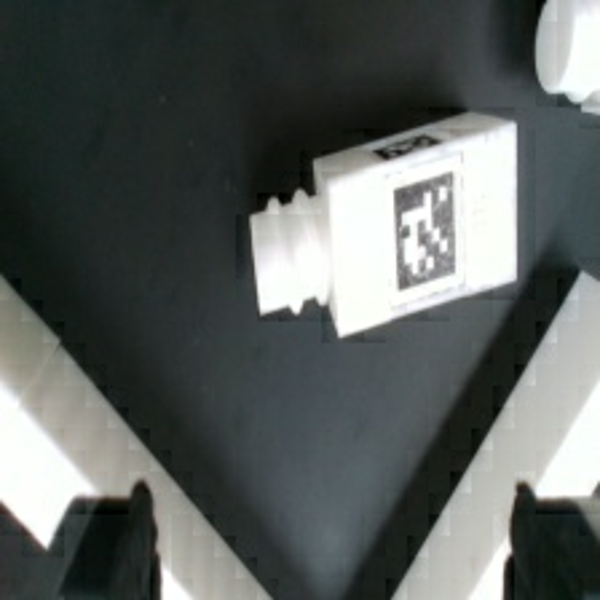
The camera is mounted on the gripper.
The distance separating the leg at column 389, row 237 and the point at column 132, row 419 is roughly 0.106 metres.
In camera coordinates, the point at column 561, row 451 has a depth of 0.156 metres.
The photo places the leg at column 389, row 237 at a depth of 0.138 metres.
Between the point at column 282, row 496 and the point at column 491, row 279, the one that lies farther from the camera is the point at column 282, row 496.
Measured in 3D, the distance from the point at column 282, row 496 to the point at column 561, row 451 is 0.108 metres.
Relative to the camera, the point at column 215, row 148 sits at a depth of 0.153 metres.
From the viewpoint of this photo, the point at column 132, row 419 is 0.166 metres away.
The camera's distance to the point at column 370, row 194 comes out to 0.135 metres.
